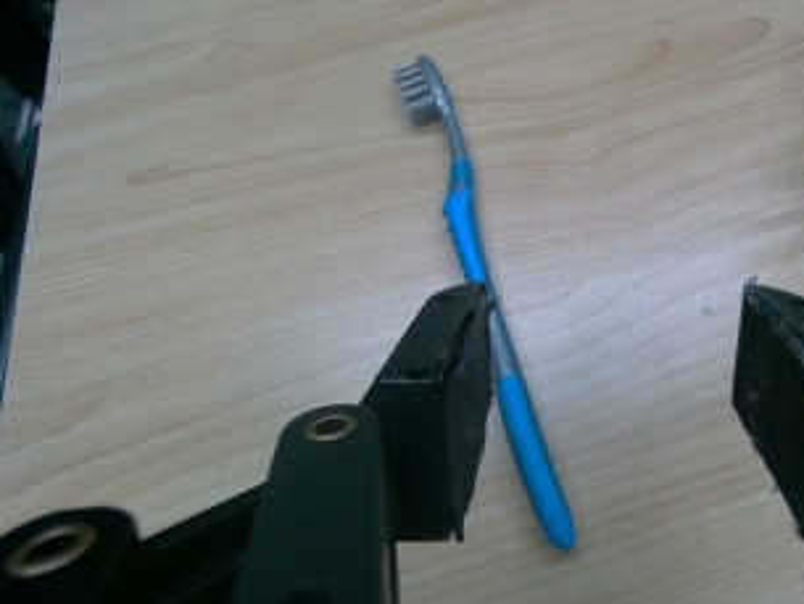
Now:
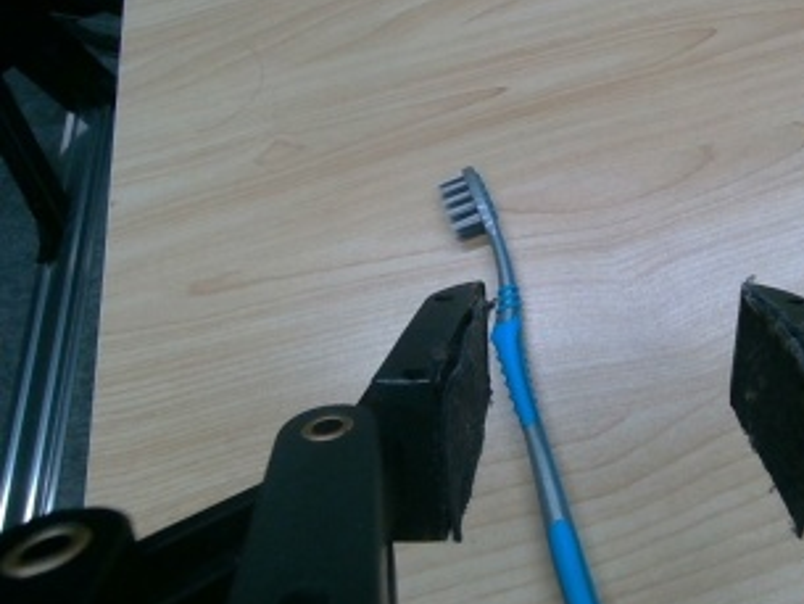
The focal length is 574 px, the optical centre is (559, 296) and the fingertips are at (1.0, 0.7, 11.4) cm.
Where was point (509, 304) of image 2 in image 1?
[462, 178]
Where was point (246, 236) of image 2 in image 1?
[191, 127]
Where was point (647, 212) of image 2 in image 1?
[604, 99]
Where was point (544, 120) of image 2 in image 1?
[502, 18]
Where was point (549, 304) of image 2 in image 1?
[505, 183]
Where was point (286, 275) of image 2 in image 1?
[231, 163]
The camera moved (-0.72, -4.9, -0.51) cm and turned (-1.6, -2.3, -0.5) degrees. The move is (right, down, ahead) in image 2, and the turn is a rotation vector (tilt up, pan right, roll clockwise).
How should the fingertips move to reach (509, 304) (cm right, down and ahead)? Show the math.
Same point in image 1: (462, 178)
Lens distortion: small
Without the rotation = (462, 178) rotated by (1.6, 2.3, 0.5) degrees = (486, 161)
Disparity in y = 161 - 304 = -143 px
Pixels from centre = 161 - 296 = -135 px
Depth = (focal length × move down - pixels from centre × move ahead) / disparity = (574 × (-4.9) - (-135) × (-0.51)) / (-143) = (-2812.6 - 68.85) / (-143) = -2881.45 / (-143) = 20.1 cm
Right of the camera = (x - centre x) × depth / focal length = (509 - 559) × 20.1 / 574 = -1.8 cm
Down from the camera = (y - centre y) × depth / focal length = (304 - 296) × 20.1 / 574 = 0.3 cm
Offset = (right, down, depth) - fingertips = (-1.8, 0.3, 20.1) - (1.0, 0.7, 11.4) = (-2.8, -0.4, 8.7) cm
Between the fingers? no
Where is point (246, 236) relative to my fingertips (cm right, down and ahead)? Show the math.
Same point in image 1: (191, 127)
Lens distortion: small
Without the rotation = (191, 127) rotated by (1.6, 2.3, 0.5) degrees = (221, 111)
Disparity in y = 111 - 236 = -125 px
Pixels from centre = 111 - 296 = -185 px
Depth = (focal length × move down - pixels from centre × move ahead) / disparity = (574 × (-4.9) - (-185) × (-0.51)) / (-125) = (-2812.6 - 94.35) / (-125) = -2906.95 / (-125) = 23.3 cm
Right of the camera = (x - centre x) × depth / focal length = (246 - 559) × 23.3 / 574 = -12.7 cm
Down from the camera = (y - centre y) × depth / focal length = (236 - 296) × 23.3 / 574 = -2.4 cm
Offset = (right, down, depth) - fingertips = (-12.7, -2.4, 23.3) - (1.0, 0.7, 11.4) = (-13.7, -3.1, 11.9) cm
Between the fingers? no
